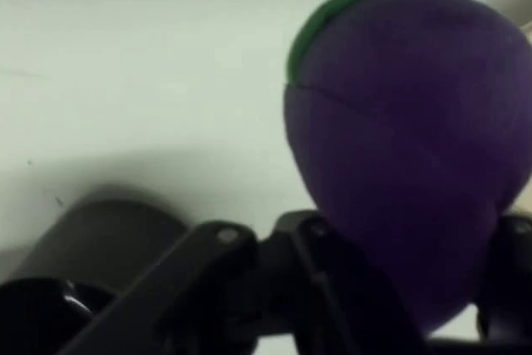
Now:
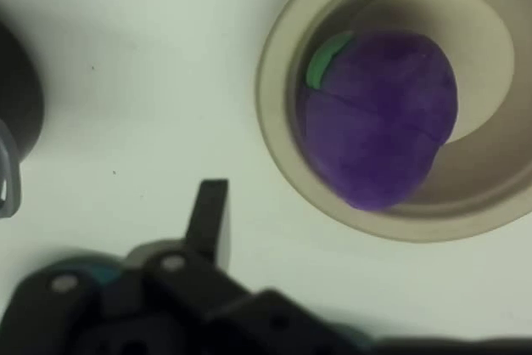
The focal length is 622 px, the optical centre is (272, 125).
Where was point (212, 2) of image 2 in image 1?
hidden
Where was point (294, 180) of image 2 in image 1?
hidden
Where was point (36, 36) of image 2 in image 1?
[194, 213]
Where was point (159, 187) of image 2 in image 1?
hidden
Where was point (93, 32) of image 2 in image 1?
[242, 194]
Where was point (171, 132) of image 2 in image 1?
hidden
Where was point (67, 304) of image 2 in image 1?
on the gripper
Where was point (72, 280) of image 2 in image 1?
on the gripper
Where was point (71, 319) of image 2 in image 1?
on the gripper
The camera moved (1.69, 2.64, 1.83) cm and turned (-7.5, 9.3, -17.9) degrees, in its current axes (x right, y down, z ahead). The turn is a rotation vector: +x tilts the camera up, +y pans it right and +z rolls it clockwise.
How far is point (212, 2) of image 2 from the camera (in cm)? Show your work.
Same point in image 1: hidden, so can't triangulate
Depth ~ 30.8 cm
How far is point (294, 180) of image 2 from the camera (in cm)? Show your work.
Same point in image 1: hidden, so can't triangulate
Depth ~ 31.4 cm
